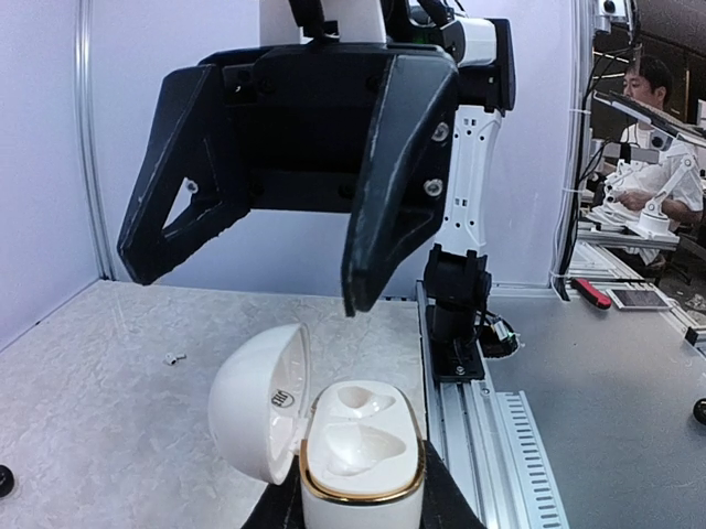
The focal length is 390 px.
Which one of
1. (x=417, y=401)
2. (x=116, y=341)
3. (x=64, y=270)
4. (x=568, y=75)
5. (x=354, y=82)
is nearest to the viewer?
(x=354, y=82)

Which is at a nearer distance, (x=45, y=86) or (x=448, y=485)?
(x=448, y=485)

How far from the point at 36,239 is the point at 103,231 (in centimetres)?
20.1

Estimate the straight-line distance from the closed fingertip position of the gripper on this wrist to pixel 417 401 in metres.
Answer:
0.381

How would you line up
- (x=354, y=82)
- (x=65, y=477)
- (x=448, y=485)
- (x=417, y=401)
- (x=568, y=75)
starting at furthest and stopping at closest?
(x=568, y=75) → (x=417, y=401) → (x=65, y=477) → (x=354, y=82) → (x=448, y=485)

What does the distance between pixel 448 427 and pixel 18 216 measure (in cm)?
80.8

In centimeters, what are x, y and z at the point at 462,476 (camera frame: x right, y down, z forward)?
(10.7, 20.8, 33.5)

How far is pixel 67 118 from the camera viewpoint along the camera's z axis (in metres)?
0.650

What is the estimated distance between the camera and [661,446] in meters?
0.326

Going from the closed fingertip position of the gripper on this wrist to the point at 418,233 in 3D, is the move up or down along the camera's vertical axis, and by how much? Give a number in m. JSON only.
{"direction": "up", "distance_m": 0.062}

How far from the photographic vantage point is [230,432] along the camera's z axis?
0.208 ft

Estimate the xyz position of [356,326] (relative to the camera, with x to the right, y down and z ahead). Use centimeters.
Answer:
(0.4, 9.8, 61.5)

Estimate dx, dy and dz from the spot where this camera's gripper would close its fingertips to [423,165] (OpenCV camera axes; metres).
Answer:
(0.022, -0.085, 0.036)

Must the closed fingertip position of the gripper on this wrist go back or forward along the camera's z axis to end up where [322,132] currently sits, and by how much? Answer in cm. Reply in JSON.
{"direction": "forward", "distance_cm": 4.4}

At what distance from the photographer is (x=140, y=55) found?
0.647 m

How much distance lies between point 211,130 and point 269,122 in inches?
0.91

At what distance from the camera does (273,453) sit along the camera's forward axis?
0.216 feet

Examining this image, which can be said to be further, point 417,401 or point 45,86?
point 45,86

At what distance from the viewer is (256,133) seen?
14.2 cm

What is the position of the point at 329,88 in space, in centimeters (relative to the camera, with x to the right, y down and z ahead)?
(-0.9, -6.1, 12.5)

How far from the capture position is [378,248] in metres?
0.086

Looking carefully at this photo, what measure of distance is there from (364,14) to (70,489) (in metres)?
0.470

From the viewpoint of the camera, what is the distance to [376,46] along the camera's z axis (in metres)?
0.126

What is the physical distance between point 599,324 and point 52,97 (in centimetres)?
115.9

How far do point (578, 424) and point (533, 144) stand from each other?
19.44 inches

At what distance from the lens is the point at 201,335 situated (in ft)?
1.900
